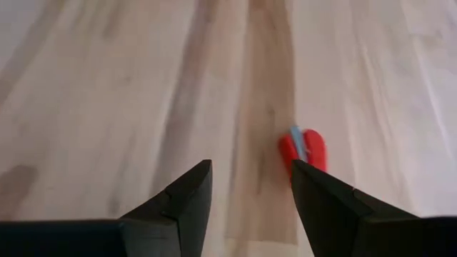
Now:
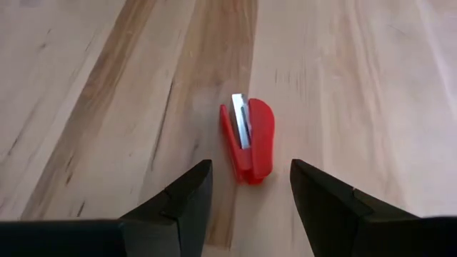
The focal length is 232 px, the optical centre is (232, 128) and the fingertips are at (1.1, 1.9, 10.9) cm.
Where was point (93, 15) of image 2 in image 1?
[164, 48]
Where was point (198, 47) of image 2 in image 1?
[252, 81]
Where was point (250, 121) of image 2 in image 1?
[308, 147]
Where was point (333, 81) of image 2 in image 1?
[356, 109]
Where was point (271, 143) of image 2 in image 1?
[325, 165]
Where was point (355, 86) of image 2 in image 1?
[372, 113]
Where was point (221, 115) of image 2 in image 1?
[279, 140]
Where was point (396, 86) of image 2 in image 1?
[401, 112]
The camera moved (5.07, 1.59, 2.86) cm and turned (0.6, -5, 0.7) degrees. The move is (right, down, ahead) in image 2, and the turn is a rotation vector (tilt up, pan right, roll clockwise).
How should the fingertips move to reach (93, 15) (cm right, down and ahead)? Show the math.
In image 1: (164, 48)
Lens distortion: small
With the camera's turn undone = (164, 48) rotated by (-0.6, 5, -0.7) degrees = (185, 53)
Shift in x = 185 − 93 = 92 px
Pixels from centre = 185 − 232 = -47 px
Depth = (focal length × move right − pixels from centre × move ahead) / shift = (232 × 5.07 − (-47) × 2.86) / 92 = (1176.24 − (-134.42)) / 92 = 1310.66 / 92 = 14.2 cm
Right of the camera = (x − centre x) × depth / focal length = (93 − 232) × 14.2 / 232 = -8.5 cm
Down from the camera = (y − centre y) × depth / focal length = (15 − 128) × 14.2 / 232 = -6.9 cm
From the fingertips = (right, down, depth) − fingertips = (-8.5, -6.9, 14.2) − (1.1, 1.9, 10.9) = (-9.6, -8.8, 3.3) cm
Between the fingers? no
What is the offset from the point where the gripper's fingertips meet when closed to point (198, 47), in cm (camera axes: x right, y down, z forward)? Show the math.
In image 1: (252, 81)
Lens distortion: small
With the camera's turn undone = (252, 81) rotated by (-0.6, 5, -0.7) degrees = (272, 83)
Shift in x = 272 − 198 = 74 px
Pixels from centre = 272 − 232 = 40 px
Depth = (focal length × move right − pixels from centre × move ahead) / shift = (232 × 5.07 − 40 × 2.86) / 74 = (1176.24 − 114.4) / 74 = 1061.84 / 74 = 14.3 cm
Right of the camera = (x − centre x) × depth / focal length = (198 − 232) × 14.3 / 232 = -2.1 cm
Down from the camera = (y − centre y) × depth / focal length = (47 − 128) × 14.3 / 232 = -5.0 cm
From the fingertips = (right, down, depth) − fingertips = (-2.1, -5.0, 14.3) − (1.1, 1.9, 10.9) = (-3.2, -6.9, 3.4) cm
Between the fingers? no
